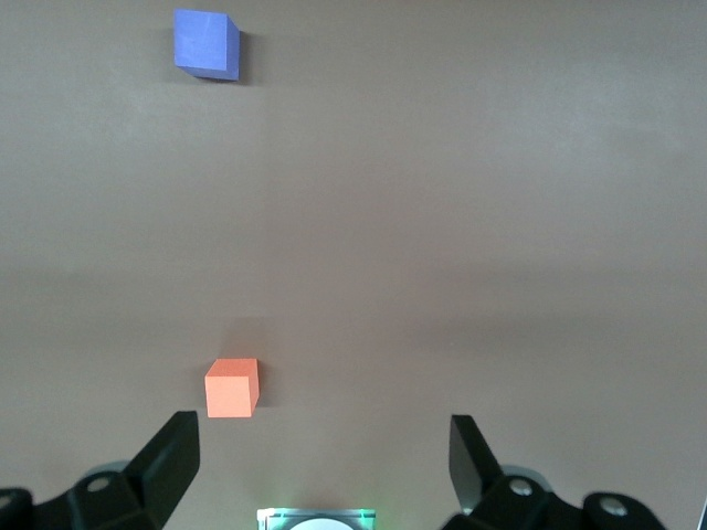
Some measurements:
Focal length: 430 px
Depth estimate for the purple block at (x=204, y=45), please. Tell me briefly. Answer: 48.5cm or so.
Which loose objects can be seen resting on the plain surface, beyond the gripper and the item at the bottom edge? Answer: A blue block and an orange block are resting on the surface.
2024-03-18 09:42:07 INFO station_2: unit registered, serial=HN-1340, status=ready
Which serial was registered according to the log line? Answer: HN-1340
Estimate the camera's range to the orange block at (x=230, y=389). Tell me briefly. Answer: Roughly 58.7cm.
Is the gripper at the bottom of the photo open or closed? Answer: Open
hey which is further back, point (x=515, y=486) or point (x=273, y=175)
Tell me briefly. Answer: Point (x=273, y=175).
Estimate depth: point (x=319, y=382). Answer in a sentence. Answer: I'd estimate 65.5cm.
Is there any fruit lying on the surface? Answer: No, there is no fruit in view.
